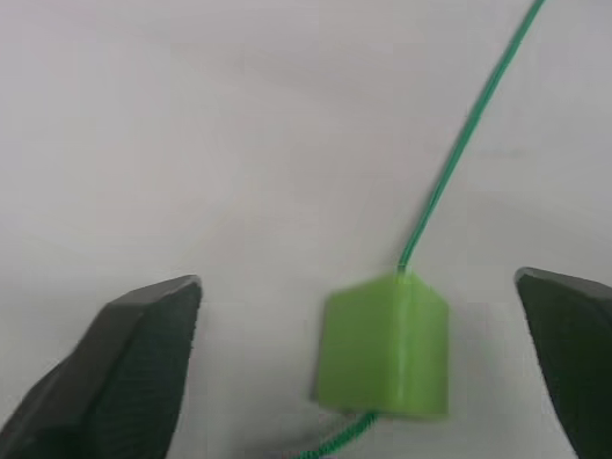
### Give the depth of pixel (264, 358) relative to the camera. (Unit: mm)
106

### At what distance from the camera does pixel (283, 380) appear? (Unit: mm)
104

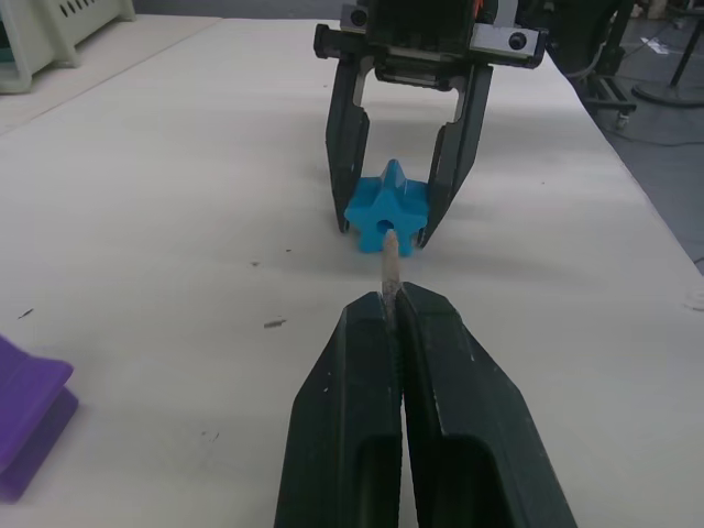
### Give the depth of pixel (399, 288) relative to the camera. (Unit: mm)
94

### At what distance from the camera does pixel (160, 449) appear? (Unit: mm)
120

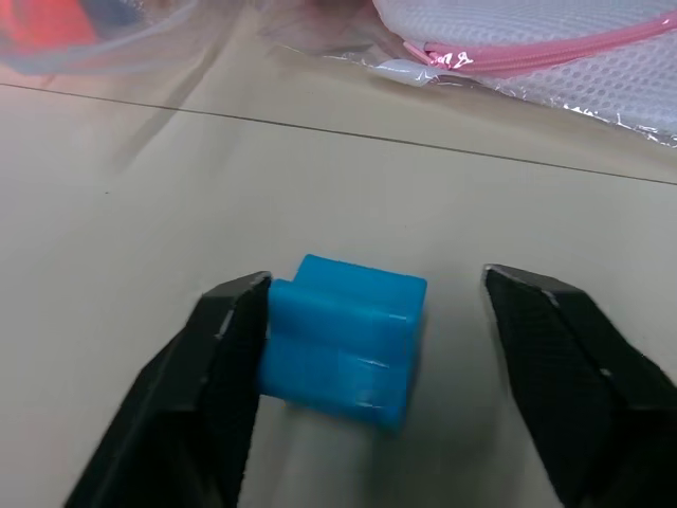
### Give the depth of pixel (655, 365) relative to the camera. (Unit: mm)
61

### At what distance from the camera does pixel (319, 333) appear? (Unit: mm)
86

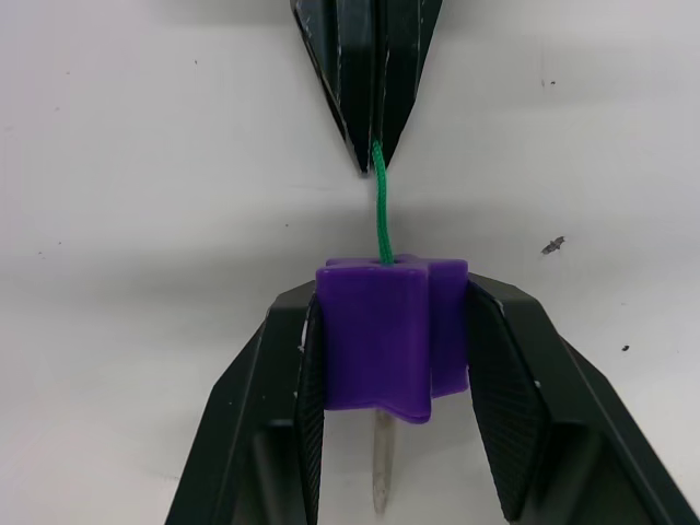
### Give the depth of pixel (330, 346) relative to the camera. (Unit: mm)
84

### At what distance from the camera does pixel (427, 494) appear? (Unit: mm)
96

